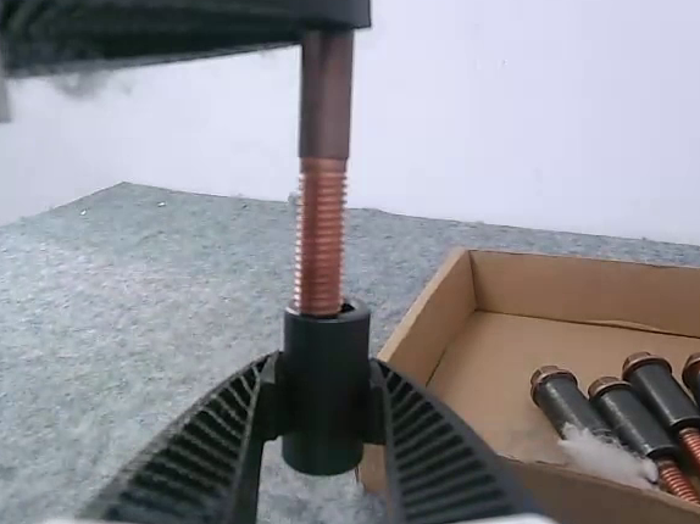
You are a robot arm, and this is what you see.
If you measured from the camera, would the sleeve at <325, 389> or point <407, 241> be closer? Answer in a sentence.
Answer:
Between the sleeve at <325, 389> and point <407, 241>, the one that comes first in depth is the sleeve at <325, 389>.
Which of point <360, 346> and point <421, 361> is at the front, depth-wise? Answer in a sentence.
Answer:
Comparing point <360, 346> with point <421, 361>, the nearer to the camera is point <360, 346>.
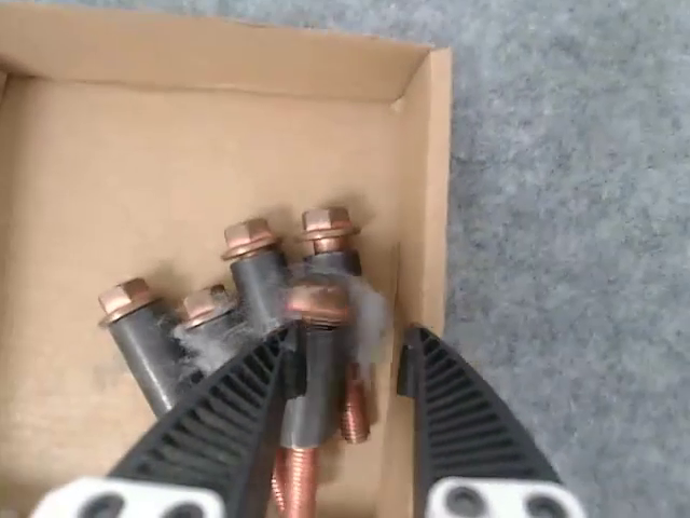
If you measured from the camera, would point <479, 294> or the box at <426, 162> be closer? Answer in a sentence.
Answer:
Between point <479, 294> and the box at <426, 162>, the one that comes first in depth is the box at <426, 162>.
